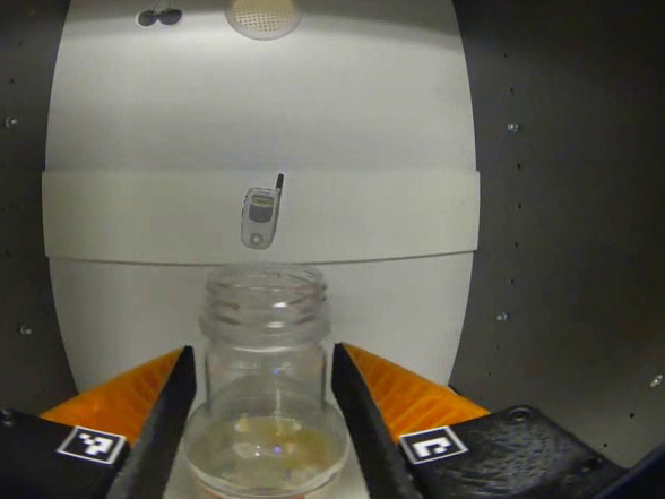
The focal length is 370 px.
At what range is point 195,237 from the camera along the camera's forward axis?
0.833ft

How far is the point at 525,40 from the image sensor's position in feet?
0.69

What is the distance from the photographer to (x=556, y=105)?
7.99 inches

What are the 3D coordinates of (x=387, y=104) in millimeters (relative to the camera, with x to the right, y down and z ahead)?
(49, -133, 274)

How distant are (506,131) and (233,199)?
0.23m

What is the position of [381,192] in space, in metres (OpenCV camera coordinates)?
(0.040, -0.050, 0.286)

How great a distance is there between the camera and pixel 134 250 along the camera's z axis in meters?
0.24

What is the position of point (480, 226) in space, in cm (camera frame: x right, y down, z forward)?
(13.6, -1.9, 31.3)

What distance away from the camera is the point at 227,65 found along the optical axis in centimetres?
23.4

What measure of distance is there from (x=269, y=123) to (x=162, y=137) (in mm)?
83

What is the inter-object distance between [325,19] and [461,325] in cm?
34.1

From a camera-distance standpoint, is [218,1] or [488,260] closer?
[218,1]

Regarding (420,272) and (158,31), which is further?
(420,272)

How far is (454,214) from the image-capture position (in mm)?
307

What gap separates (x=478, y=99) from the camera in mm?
284

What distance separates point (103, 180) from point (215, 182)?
0.291ft

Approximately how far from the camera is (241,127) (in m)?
0.25

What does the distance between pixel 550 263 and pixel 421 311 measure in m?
0.13

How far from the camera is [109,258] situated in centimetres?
23.9

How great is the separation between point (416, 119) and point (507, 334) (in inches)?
8.69

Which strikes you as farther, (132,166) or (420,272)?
(420,272)
